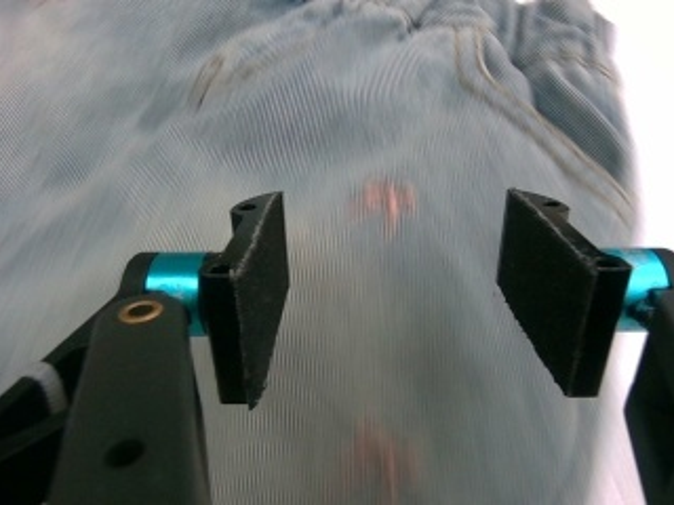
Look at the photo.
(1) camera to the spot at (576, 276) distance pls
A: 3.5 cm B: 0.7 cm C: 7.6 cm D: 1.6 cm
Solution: C
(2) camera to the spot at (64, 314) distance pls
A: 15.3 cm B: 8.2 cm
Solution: A
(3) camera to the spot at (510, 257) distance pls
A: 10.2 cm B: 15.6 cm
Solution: A
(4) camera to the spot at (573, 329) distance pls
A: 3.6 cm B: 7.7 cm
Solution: B
